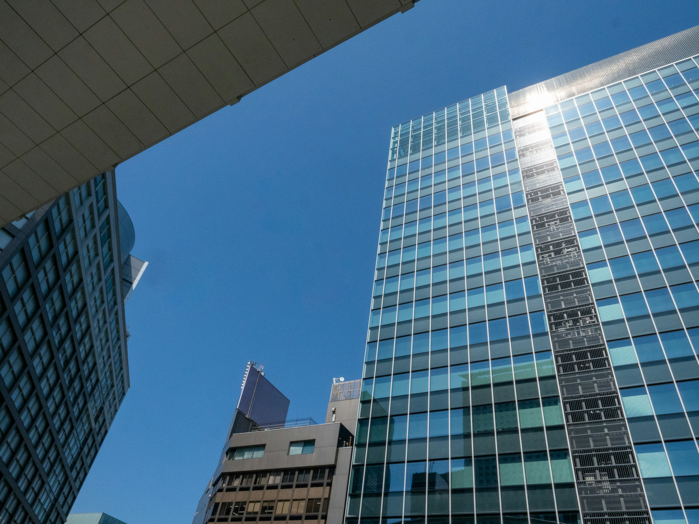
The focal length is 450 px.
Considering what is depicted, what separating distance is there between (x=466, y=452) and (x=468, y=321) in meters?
10.5

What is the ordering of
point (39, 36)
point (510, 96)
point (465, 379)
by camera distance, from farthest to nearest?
point (510, 96)
point (465, 379)
point (39, 36)

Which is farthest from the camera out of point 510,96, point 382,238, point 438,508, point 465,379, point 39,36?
point 510,96

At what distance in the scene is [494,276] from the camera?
3753 centimetres

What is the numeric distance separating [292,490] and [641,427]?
88.7ft

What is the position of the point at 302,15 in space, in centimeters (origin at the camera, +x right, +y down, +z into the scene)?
(-66, -348, 635)

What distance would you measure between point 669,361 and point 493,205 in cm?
2087

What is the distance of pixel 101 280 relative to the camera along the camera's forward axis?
4825 cm

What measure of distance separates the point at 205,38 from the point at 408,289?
35892 mm

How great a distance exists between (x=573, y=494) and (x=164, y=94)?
27605 mm

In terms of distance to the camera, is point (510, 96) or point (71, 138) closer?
point (71, 138)

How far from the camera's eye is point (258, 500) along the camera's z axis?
130 feet

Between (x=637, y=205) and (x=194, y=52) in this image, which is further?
(x=637, y=205)

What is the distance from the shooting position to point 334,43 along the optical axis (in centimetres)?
679

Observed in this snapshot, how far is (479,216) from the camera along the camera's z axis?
4347 cm

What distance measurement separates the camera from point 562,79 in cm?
5569

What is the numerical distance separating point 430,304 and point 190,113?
33227mm

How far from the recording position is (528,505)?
24.8m

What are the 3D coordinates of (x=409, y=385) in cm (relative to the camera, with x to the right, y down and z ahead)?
(448, 932, 3381)

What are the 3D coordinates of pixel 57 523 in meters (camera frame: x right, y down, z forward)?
(-40.43, 36.23, 62.25)

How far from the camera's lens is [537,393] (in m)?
29.2

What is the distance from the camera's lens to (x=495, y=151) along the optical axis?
1941 inches
